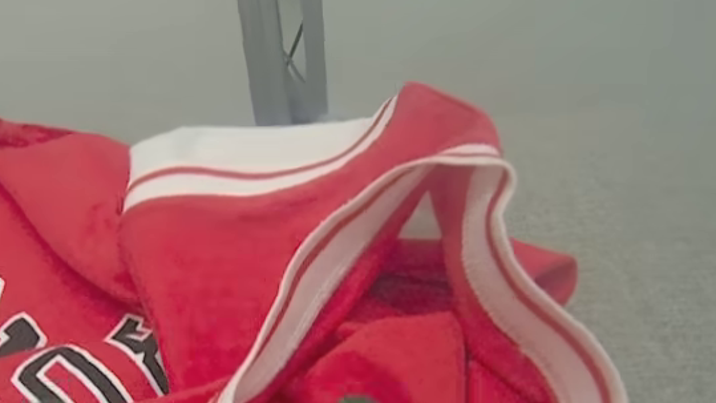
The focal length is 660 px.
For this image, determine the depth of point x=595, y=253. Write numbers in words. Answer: ten inches
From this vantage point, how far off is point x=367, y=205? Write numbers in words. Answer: seven inches
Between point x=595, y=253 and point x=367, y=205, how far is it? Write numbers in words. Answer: four inches
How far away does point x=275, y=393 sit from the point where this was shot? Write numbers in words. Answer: seven inches
